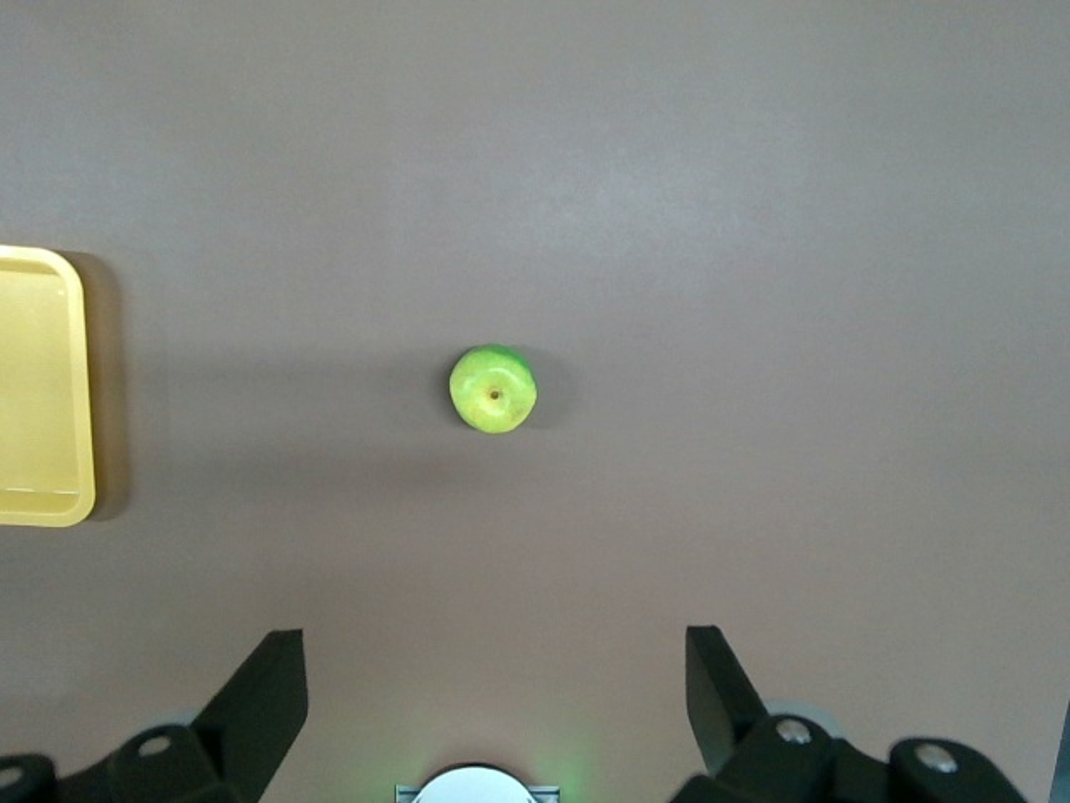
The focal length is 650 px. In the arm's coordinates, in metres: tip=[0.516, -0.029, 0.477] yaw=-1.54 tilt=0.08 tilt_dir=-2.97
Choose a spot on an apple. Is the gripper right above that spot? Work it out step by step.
Apple: at (495, 390)
Going straight down, the gripper lands at: (516, 381)
Gap right in the picture: about -0.019 m
Gap up in the picture: about -0.008 m
Picture right, in the arm's axes = (cos(yaw), sin(yaw)) = (cos(-1.54), sin(-1.54)) = (0.031, -1.000)
Picture up, in the arm's axes = (-sin(yaw), cos(yaw)) = (1.000, 0.031)
Move = gap right * picture right + gap up * picture up = -0.019 * (0.031, -1.000) + (-0.008) * (1.000, 0.031) = (-0.009, 0.019) m
Target = tip + move = (0.516, -0.029) + (-0.009, 0.019) = (0.507, -0.010) m
Length of the move = sqrt((-0.009)^2 + 0.019^2) = 0.021 m
Lined up (within 0.02 m)? 0.021 >= 0.02, so no
